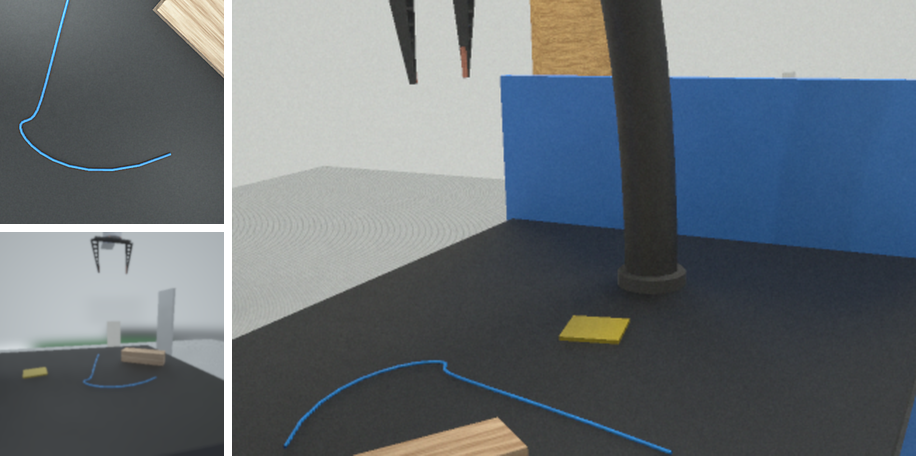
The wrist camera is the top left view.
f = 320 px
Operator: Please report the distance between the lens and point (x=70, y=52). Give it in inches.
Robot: 15.5 inches.
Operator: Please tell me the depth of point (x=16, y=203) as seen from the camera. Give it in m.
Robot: 0.459 meters.
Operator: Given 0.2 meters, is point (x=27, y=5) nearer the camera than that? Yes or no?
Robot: No.
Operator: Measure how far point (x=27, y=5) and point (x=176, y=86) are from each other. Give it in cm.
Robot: 20.4 centimeters.
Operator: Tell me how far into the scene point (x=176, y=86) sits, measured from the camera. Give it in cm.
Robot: 40.6 centimeters.
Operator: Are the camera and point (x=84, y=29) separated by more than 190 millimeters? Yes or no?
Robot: Yes.
